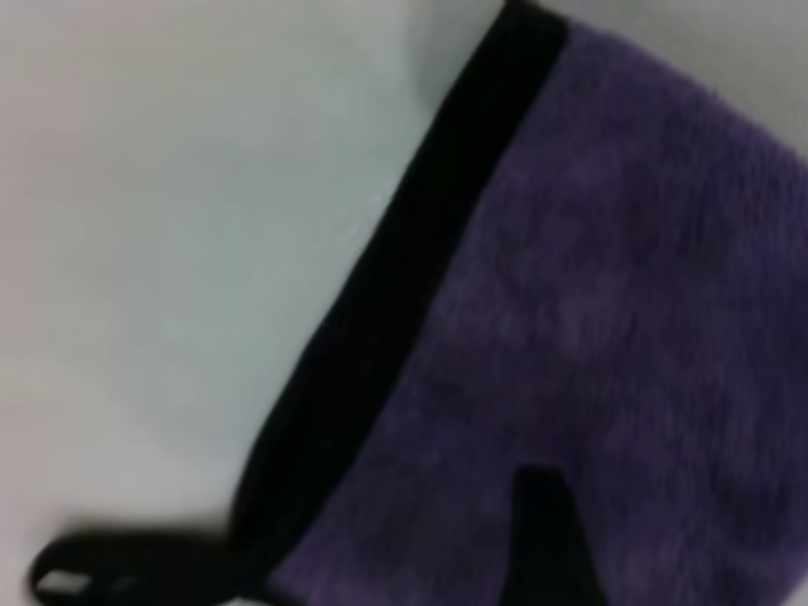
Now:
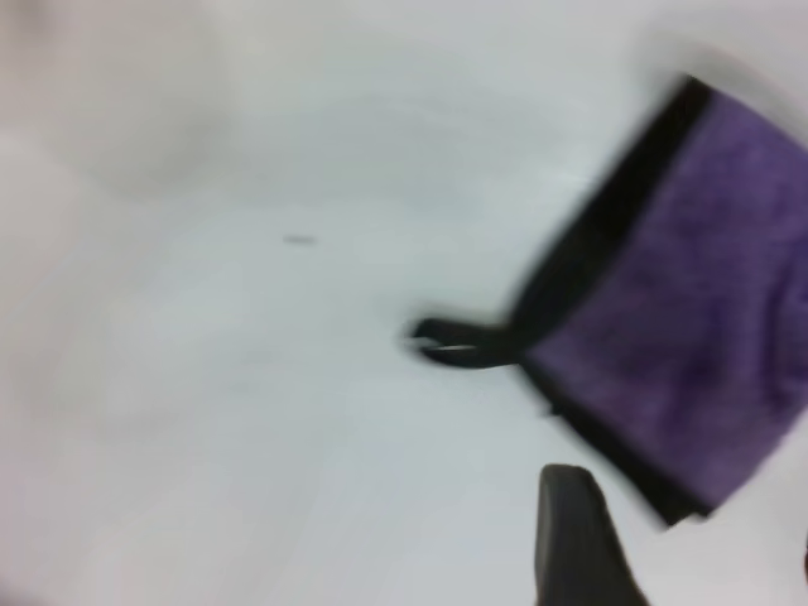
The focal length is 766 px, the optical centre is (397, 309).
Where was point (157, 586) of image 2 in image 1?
out of view
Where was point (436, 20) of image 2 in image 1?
out of view
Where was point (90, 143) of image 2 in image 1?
out of view
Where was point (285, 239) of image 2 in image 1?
out of view
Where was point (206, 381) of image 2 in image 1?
out of view
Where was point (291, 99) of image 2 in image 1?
out of view
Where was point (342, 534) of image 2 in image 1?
out of view
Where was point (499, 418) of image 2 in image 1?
out of view
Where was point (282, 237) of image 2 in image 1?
out of view
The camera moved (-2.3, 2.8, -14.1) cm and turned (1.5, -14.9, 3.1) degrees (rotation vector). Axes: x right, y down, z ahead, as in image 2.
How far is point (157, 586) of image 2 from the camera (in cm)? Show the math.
Same point in image 1: out of view, so can't triangulate
Depth by eye ≈ 37.7 cm
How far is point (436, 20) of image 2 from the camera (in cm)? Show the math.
Same point in image 1: out of view, so can't triangulate
Depth by eye ≈ 27.3 cm
